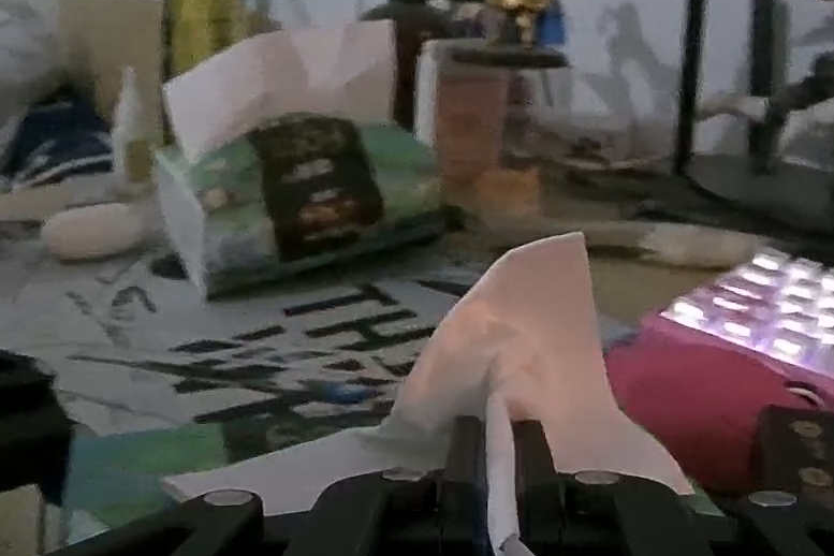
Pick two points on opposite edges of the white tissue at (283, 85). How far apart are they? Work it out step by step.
Physical size ~ 12.0 cm
Edge pixels: (166, 110), (395, 63)
Size in pixels = sqrt((395 - 166)**2 + (110 - 63)**2) = 234 px
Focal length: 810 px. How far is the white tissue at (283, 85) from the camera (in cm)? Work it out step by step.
Depth = focal length * physical size / size in pixels = 810 * 12.0 / 234 = 41.5 cm
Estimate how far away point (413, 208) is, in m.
0.404
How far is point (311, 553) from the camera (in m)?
0.078
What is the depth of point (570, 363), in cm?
15.2
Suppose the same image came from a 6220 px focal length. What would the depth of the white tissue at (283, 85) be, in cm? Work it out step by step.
Depth = focal length * physical size / size in pixels = 6220 * 12.0 / 234 = 319.0 cm
